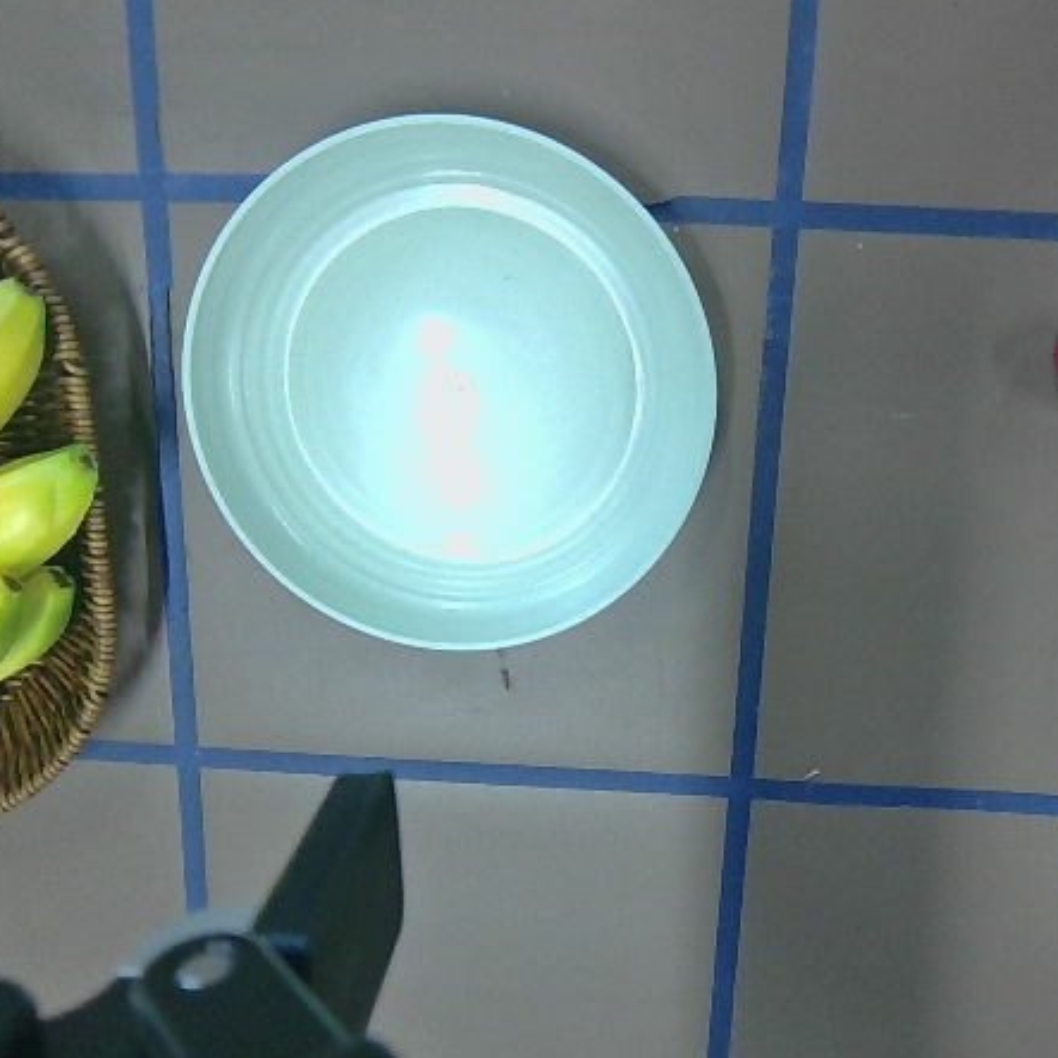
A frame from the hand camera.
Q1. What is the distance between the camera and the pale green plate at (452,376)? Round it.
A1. 43 cm.

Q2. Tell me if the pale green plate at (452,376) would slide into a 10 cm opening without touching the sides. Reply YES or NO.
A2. NO.

